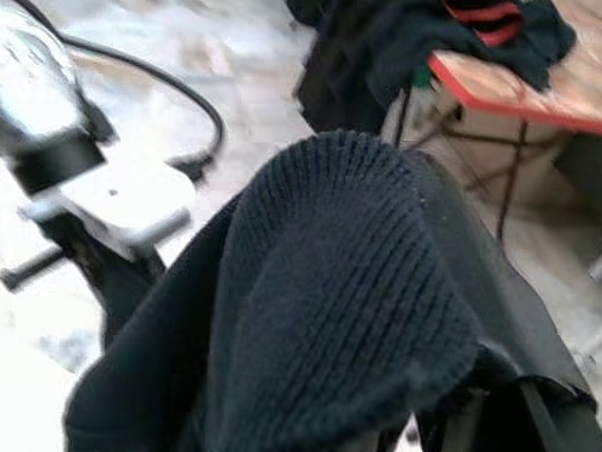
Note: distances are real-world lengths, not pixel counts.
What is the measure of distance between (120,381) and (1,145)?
170 mm

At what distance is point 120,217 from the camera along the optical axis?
21.7cm

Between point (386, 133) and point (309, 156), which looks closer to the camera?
point (309, 156)

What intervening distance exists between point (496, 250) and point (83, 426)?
0.125 m

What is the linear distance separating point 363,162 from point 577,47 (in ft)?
4.221

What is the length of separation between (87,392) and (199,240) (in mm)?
66

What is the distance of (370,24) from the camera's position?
89.2 cm

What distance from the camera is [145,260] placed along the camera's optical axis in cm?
23.5

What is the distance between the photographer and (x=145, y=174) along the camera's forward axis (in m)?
0.239

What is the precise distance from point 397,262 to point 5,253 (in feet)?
4.242

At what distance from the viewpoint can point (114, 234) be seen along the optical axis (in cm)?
21.7

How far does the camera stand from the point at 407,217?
0.073 m

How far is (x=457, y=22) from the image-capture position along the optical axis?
0.817 metres

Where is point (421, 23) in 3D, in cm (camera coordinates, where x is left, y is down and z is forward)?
(-20.3, -34.1, 80.7)

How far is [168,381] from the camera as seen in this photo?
131 millimetres

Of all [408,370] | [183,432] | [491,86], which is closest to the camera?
[408,370]

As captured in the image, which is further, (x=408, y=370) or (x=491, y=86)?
(x=491, y=86)

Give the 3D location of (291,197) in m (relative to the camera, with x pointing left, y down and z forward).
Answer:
(0.001, -0.004, 0.074)

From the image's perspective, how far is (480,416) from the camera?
0.246 ft

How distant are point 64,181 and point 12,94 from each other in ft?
0.156

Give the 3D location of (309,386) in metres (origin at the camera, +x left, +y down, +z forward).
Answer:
(-0.001, 0.021, 0.065)

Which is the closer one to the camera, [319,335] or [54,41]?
[319,335]

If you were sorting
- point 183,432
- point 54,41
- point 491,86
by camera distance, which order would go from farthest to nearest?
1. point 491,86
2. point 54,41
3. point 183,432
